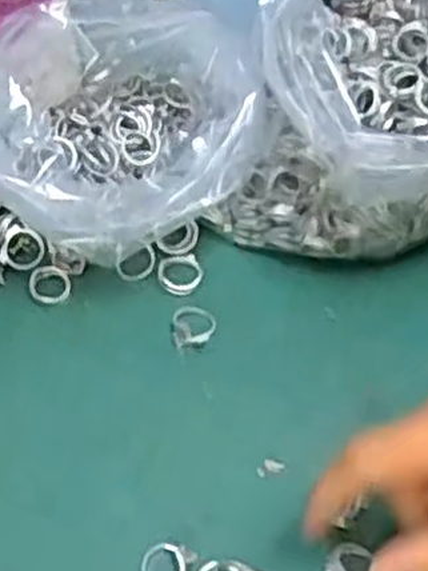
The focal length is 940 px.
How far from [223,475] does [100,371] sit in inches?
2.97

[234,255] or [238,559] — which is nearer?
[238,559]

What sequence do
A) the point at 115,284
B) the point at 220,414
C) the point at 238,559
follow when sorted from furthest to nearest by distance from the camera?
the point at 115,284, the point at 220,414, the point at 238,559

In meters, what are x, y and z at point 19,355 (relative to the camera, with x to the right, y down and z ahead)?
(-0.091, 0.033, 0.440)

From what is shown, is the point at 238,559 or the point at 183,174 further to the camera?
the point at 183,174

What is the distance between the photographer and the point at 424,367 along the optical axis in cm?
43.0

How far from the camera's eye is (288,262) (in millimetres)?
467

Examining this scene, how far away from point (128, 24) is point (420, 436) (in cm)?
26.6

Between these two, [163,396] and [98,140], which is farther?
[98,140]

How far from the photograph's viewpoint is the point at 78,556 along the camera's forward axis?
381 millimetres

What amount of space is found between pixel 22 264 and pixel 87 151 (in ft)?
0.216

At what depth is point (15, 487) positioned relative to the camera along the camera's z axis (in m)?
0.399

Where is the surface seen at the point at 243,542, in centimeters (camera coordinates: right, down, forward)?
(1.1, 9.9, 38.2)

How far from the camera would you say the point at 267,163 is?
458mm

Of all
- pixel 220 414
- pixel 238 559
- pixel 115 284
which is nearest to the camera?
pixel 238 559

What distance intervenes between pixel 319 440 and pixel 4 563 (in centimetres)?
13.6

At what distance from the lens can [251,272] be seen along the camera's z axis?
466 millimetres

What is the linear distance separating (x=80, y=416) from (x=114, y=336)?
44 mm

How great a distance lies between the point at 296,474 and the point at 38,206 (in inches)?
6.17

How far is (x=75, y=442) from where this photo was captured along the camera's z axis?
41.4 centimetres

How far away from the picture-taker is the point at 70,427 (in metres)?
0.418

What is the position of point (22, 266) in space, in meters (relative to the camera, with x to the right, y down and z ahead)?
(-0.096, -0.010, 0.466)

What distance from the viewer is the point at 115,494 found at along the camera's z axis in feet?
1.308
